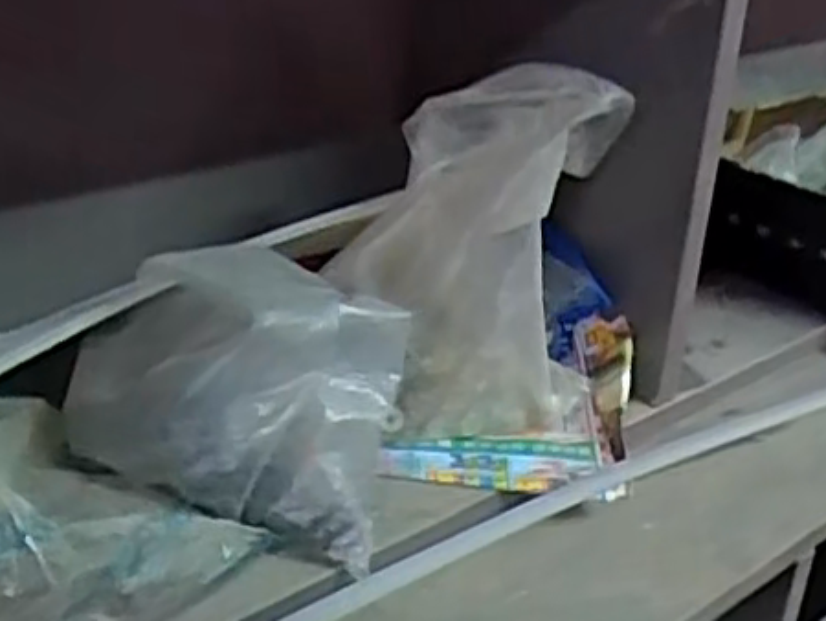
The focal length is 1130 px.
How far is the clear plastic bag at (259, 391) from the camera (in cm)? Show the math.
Edges: (81, 343), (375, 470)
Actual span ≈ 15.7 cm
Apparent span = √((375 − 81)² + (470 − 343)²) = 320 px
Depth = focal length × actual span / apparent span = 1130 × 15.7 / 320 = 55.4 cm
